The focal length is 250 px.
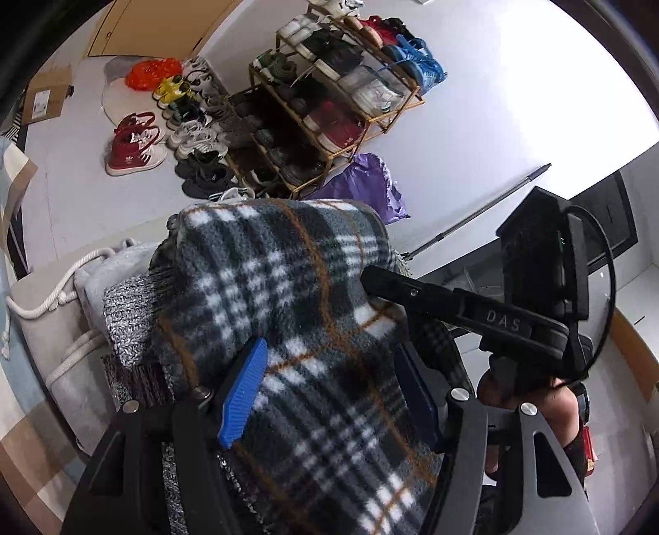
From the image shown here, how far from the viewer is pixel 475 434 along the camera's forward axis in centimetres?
5.3

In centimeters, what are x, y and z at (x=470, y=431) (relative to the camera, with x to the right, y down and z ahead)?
(4.0, 4.2, 5.5)

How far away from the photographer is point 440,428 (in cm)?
6.3

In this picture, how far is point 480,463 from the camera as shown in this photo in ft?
0.142

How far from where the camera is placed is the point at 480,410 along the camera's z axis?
62mm

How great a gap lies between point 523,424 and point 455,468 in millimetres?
32

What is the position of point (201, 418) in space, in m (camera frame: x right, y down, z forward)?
(-0.037, 0.040, 0.061)

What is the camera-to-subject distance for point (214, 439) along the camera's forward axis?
0.056m

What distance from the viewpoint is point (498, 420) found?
61 millimetres

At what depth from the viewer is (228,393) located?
0.073m

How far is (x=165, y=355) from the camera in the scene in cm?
8.0
